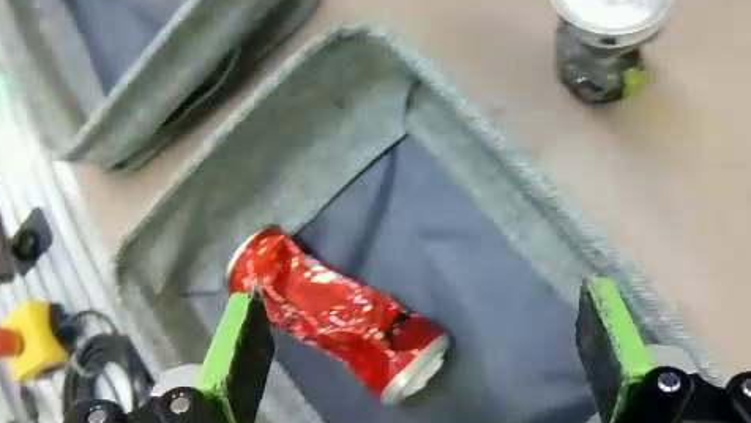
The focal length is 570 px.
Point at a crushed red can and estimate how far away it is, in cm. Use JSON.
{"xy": [335, 311], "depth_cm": 29.8}
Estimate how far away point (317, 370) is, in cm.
33.5
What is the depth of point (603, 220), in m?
0.319
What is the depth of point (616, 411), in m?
0.106
